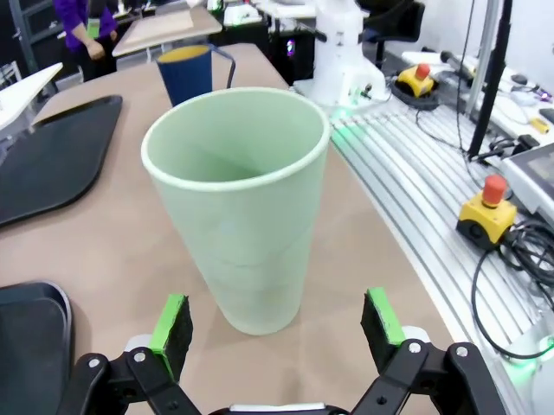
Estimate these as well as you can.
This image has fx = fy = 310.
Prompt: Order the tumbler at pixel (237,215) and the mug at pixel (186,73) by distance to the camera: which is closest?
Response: The tumbler is the nearer one.

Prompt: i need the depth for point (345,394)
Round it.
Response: I'd estimate 19 centimetres.

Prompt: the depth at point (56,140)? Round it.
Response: It's roughly 47 centimetres from the lens.

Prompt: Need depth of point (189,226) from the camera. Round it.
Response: It's roughly 13 centimetres from the lens.

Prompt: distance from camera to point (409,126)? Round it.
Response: Point (409,126) sits about 70 centimetres away.

